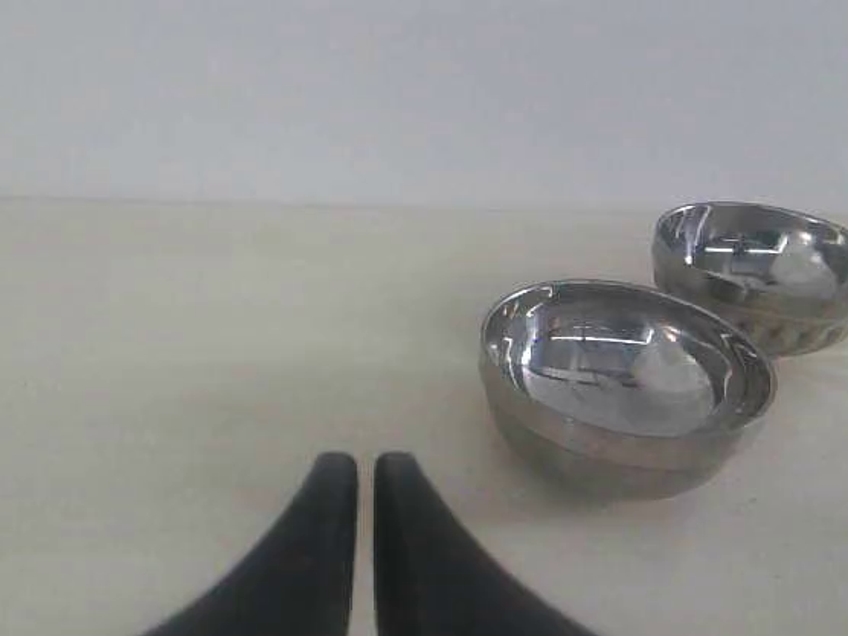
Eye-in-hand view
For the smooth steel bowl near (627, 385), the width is 13.3 centimeters.
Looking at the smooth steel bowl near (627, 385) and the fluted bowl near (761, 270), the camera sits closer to the smooth steel bowl.
